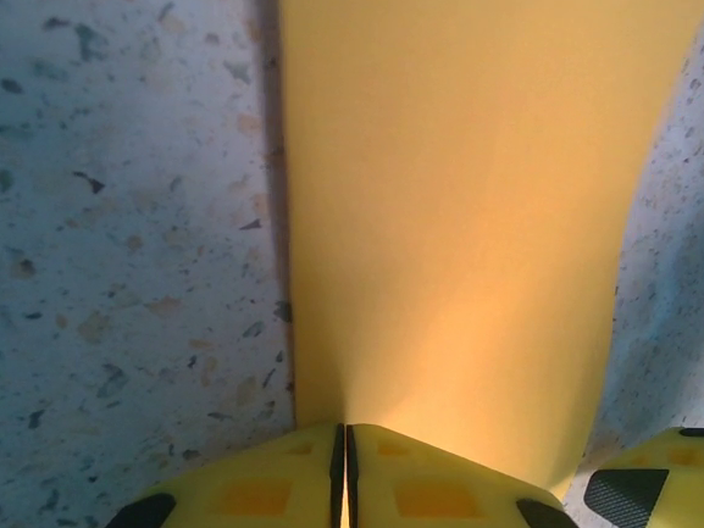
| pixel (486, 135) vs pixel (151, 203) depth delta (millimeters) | 27 |
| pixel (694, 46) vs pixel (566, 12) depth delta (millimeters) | 30 |
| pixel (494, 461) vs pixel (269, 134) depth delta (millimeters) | 64 |
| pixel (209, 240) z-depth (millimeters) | 66 |
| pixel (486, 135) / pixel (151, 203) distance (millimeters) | 59 |
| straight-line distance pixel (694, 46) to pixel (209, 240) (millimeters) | 125 |
